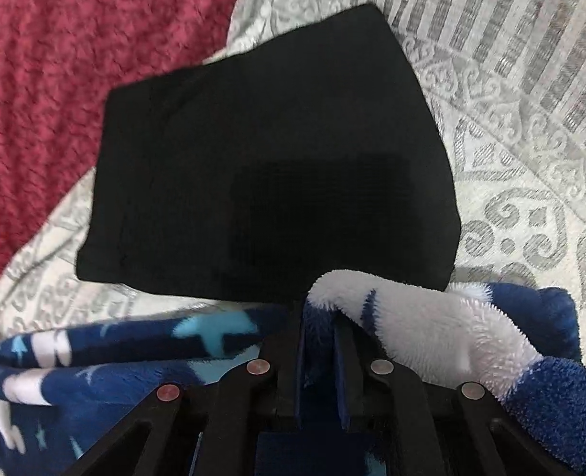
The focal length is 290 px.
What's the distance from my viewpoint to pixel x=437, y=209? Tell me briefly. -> 13.4 cm or so.
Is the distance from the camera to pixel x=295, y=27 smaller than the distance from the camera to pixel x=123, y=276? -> No.
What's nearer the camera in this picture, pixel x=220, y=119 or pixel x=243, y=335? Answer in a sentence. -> That would be pixel x=243, y=335.
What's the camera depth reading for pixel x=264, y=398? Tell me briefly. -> Around 7.0 cm.
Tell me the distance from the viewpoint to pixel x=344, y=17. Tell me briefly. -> Roughly 19.9 cm from the viewpoint.
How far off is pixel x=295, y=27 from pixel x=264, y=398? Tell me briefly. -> Estimated: 27.5 cm.
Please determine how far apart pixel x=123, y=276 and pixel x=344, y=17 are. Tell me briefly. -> About 27.1 cm.
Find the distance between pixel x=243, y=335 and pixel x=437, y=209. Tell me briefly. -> Around 11.6 cm, point to point.
